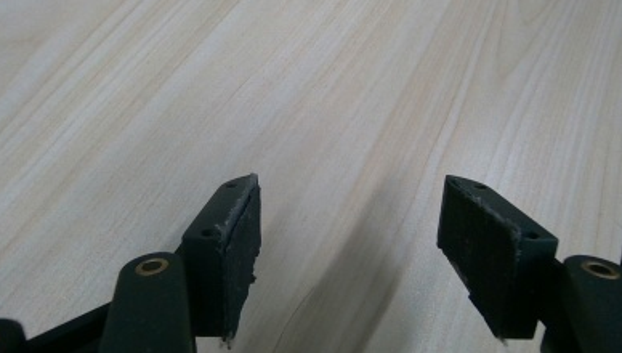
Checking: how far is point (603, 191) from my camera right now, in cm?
14.3
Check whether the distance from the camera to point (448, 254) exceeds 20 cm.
no
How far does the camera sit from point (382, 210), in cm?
13.0
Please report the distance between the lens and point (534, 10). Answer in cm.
17.6
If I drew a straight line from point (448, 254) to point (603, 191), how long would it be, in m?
0.104
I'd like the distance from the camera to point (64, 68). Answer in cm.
13.5
